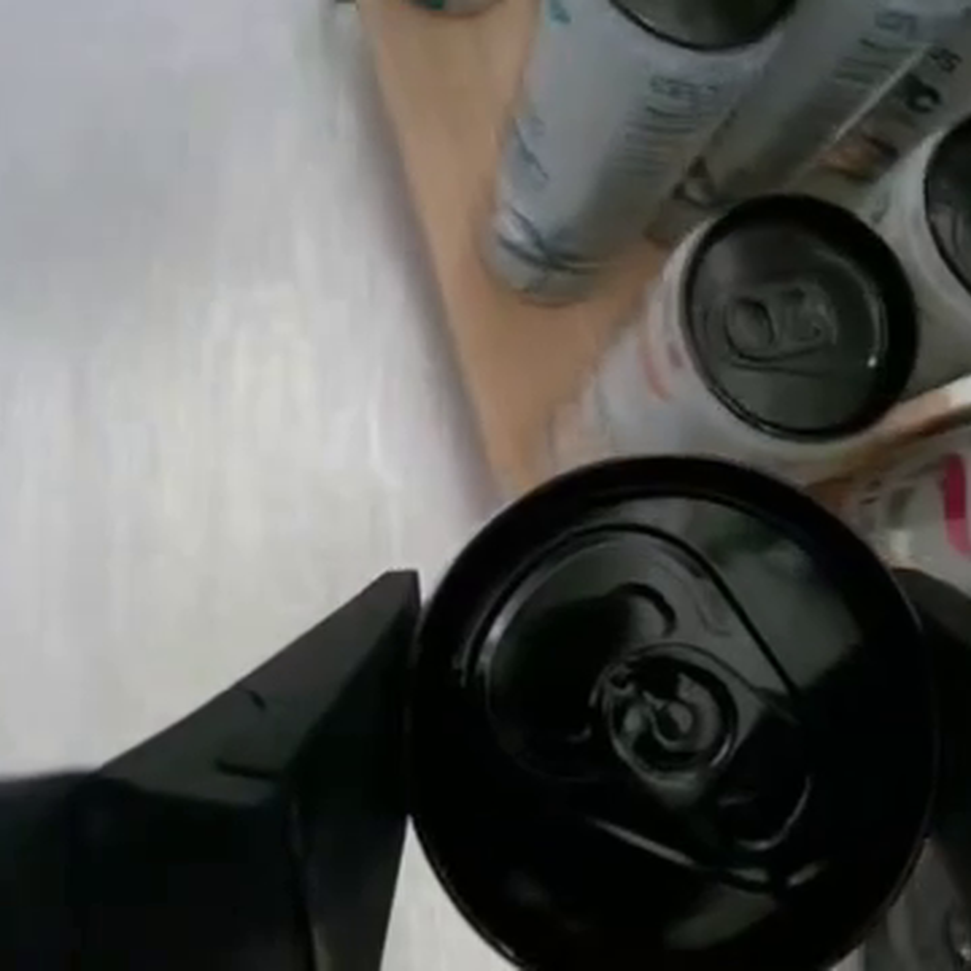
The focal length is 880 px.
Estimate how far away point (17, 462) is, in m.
0.324
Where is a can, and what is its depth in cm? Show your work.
Location: (753, 368)
Edge pixels: (645, 299), (849, 450)
Size in pixels = sqrt((849 - 645)^2 + (450 - 299)^2) = 254 px
True size ≈ 5.5 cm
Depth = focal length * true size / size in pixels = 880 * 5.5 / 254 = 19.1 cm
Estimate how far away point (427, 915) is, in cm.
32.4
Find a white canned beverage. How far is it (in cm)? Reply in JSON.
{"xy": [645, 66], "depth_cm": 19.7}
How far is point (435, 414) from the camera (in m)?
0.366
